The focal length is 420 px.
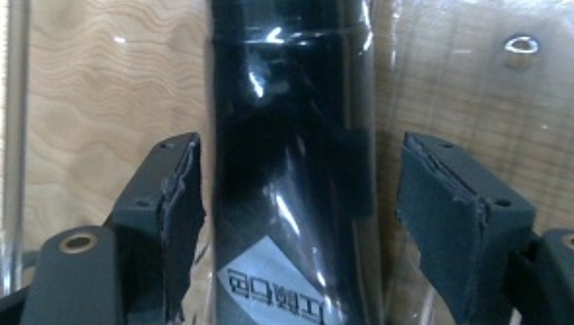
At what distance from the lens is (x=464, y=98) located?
10.9 cm

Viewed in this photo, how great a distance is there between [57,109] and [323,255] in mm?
136

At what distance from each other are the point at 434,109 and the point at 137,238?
0.081 metres

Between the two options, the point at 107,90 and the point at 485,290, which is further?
the point at 107,90

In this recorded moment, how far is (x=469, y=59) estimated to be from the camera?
107 mm

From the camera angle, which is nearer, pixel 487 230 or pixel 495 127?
pixel 487 230

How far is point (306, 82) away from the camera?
0.075 m

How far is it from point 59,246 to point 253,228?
0.118 ft

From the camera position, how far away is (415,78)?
0.113 m

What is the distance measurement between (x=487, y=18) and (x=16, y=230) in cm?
20.8

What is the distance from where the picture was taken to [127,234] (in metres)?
0.069

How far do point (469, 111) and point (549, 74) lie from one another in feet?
0.062

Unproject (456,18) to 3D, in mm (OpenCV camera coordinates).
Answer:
(42, -36, 106)

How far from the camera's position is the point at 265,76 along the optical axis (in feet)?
0.247

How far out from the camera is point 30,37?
165 millimetres

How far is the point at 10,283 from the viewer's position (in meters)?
0.153

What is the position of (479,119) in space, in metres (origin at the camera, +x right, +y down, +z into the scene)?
(0.048, -0.011, 0.109)

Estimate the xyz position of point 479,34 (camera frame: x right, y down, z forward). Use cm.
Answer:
(4.7, -3.2, 10.5)

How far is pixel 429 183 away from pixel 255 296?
4.2cm

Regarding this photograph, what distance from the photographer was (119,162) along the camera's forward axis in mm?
159

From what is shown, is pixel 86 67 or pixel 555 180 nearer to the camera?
pixel 555 180

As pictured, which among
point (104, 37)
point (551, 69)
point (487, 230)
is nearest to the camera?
point (487, 230)

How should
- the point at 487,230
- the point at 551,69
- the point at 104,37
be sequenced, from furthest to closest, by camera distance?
1. the point at 104,37
2. the point at 551,69
3. the point at 487,230
